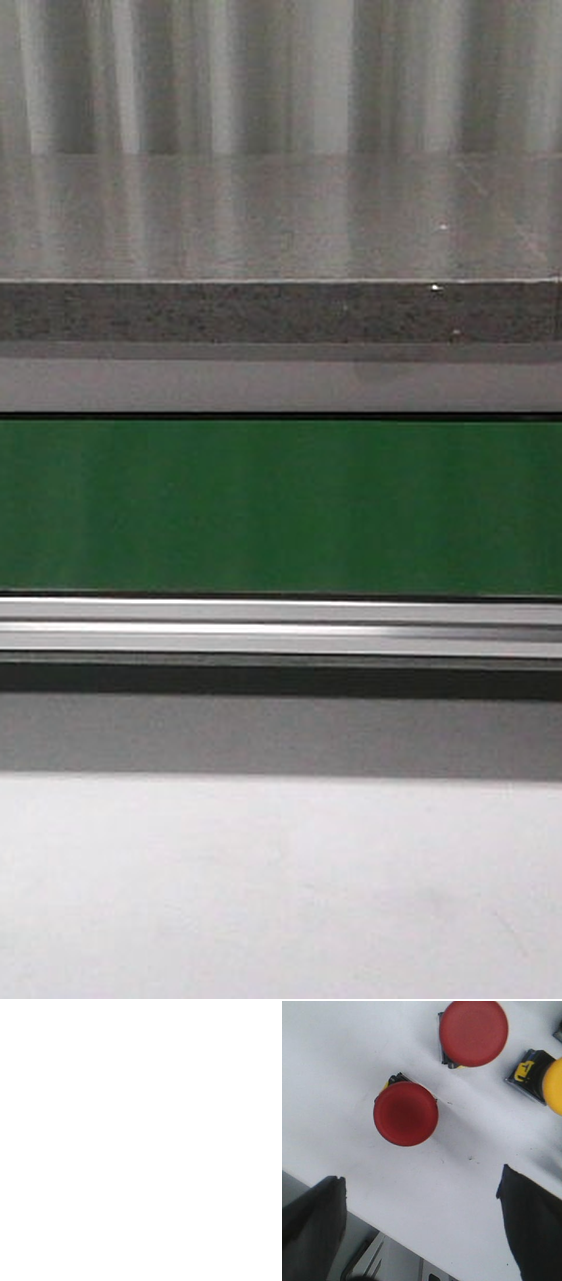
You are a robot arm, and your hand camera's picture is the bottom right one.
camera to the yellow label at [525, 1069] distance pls Around 0.199 metres.
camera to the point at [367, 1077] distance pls Around 0.232 metres.
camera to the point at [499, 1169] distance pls Around 0.256 metres.
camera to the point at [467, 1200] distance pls Around 0.263 metres.
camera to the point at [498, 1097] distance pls Around 0.239 metres.
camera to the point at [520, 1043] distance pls Around 0.228 metres.
